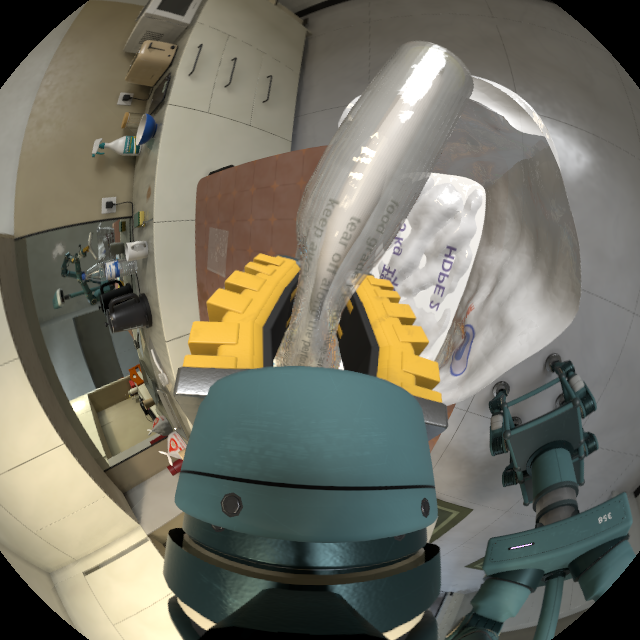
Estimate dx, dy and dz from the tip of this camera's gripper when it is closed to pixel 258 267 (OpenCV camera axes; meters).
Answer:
(-0.026, -0.013, -0.019)

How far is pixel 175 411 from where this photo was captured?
1.130m

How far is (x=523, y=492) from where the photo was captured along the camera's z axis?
0.512 meters

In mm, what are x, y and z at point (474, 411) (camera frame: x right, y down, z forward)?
(851, 504, 1051)

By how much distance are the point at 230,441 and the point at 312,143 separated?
1.553 metres

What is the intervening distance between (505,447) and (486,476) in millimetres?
826

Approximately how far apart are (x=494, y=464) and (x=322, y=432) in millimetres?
1719

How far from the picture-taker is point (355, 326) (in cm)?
9.8

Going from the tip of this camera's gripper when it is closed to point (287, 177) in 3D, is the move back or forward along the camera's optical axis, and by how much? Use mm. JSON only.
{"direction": "forward", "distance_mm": 319}

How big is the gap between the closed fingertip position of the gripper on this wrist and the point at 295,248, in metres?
0.387

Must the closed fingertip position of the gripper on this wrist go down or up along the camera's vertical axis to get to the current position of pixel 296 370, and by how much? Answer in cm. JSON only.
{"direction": "down", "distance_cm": 1.9}

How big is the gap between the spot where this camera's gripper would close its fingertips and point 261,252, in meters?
0.462

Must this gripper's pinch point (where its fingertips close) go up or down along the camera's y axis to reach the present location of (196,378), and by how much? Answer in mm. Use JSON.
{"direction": "down", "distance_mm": 24}

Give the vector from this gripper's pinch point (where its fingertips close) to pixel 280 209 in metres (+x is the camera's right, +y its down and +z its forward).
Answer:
(-0.084, -0.228, 0.352)

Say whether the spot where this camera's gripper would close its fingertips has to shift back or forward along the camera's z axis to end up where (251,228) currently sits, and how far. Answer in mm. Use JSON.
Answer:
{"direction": "forward", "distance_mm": 414}

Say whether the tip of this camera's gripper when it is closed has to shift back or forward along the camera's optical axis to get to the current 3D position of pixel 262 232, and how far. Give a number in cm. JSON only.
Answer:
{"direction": "forward", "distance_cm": 39.7}

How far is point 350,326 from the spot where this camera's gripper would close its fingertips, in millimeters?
23

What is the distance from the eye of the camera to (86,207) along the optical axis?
0.666 meters

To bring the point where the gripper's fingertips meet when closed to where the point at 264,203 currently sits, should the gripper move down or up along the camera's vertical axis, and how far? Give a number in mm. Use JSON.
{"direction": "up", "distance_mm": 257}

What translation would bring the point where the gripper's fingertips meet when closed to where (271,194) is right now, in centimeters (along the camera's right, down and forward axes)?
(-10.7, -27.0, 35.4)
